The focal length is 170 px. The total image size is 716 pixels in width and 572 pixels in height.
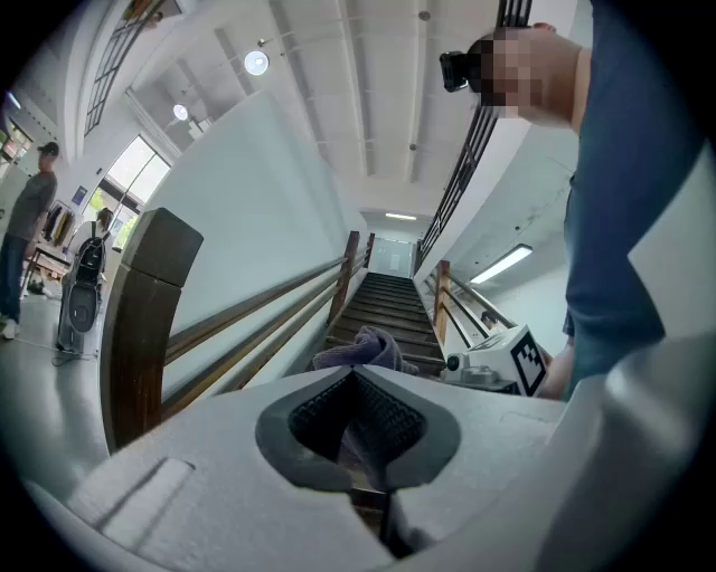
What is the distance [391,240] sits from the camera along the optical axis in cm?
727.4

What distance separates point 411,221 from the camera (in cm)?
625.7

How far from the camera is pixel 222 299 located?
1.949ft

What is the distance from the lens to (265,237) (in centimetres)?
81.2

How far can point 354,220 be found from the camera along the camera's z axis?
2716 millimetres

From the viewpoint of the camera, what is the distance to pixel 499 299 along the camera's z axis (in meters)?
2.635

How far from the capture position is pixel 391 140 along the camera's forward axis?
4.054 metres

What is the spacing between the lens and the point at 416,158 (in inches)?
171.56

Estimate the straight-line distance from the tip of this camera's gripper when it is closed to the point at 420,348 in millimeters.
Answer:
1877

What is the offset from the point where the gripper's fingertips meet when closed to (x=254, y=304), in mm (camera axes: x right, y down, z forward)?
(-489, 39, 594)

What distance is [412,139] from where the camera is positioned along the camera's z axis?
3780 millimetres

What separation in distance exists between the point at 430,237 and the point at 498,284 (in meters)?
1.893

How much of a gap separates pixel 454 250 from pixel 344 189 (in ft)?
5.304

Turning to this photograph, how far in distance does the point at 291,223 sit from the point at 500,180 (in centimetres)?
157.9

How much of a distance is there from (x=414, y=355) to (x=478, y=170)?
1933 mm

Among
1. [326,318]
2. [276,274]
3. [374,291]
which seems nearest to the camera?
[276,274]

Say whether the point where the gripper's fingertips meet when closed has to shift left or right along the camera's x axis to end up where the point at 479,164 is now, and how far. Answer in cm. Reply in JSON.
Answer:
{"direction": "right", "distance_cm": 114.9}

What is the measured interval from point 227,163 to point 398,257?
6785 mm

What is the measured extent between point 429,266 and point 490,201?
1.804 meters

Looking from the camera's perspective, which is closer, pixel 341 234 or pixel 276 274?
pixel 276 274

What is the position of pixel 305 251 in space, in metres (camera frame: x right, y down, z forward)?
(-0.423, -0.261, 1.302)

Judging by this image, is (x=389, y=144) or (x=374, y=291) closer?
(x=374, y=291)

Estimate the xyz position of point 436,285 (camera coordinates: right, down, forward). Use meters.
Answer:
(1.111, 0.014, 2.278)

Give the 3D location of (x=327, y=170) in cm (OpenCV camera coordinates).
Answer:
(-28.0, -101.3, 131.4)

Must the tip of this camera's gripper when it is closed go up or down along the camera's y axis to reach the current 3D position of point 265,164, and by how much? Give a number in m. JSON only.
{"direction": "up", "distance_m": 0.640}

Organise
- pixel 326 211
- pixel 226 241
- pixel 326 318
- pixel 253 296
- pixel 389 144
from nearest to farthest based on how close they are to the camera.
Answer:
1. pixel 226 241
2. pixel 253 296
3. pixel 326 211
4. pixel 326 318
5. pixel 389 144

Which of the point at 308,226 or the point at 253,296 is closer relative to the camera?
the point at 253,296
